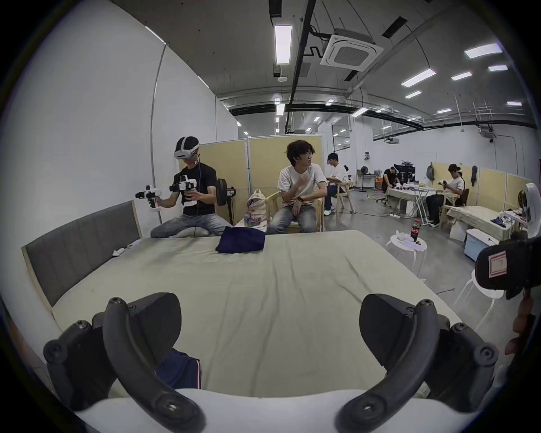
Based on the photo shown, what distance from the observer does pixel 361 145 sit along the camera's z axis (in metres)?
6.408

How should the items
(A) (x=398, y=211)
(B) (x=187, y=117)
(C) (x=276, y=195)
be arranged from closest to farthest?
(C) (x=276, y=195), (B) (x=187, y=117), (A) (x=398, y=211)

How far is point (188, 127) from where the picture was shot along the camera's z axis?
85.58 inches

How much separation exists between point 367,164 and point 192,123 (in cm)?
753.2

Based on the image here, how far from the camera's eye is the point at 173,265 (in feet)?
2.635

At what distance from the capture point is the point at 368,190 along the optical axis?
6421 mm

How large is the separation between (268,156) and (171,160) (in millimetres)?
1342

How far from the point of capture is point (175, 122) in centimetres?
181.1

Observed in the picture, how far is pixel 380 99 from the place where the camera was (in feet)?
17.505

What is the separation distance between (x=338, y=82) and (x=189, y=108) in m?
6.839

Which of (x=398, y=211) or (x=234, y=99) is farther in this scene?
(x=234, y=99)

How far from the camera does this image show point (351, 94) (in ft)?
16.115

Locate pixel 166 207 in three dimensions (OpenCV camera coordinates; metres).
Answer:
(-0.976, -0.092, 1.303)

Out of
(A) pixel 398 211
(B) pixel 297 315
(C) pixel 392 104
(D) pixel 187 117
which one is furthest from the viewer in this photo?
(C) pixel 392 104

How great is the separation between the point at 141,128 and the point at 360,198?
5.800m

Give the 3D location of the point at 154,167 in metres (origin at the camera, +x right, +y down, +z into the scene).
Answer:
(-1.370, -0.592, 1.513)

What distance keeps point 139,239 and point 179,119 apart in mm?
1848

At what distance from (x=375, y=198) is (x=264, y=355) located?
18.888 feet

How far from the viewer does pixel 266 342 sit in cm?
37.7

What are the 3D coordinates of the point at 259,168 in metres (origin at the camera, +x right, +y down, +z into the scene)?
(-0.142, -0.650, 2.074)

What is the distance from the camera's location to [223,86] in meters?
5.231

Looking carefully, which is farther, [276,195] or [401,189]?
[401,189]

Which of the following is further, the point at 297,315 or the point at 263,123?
the point at 263,123
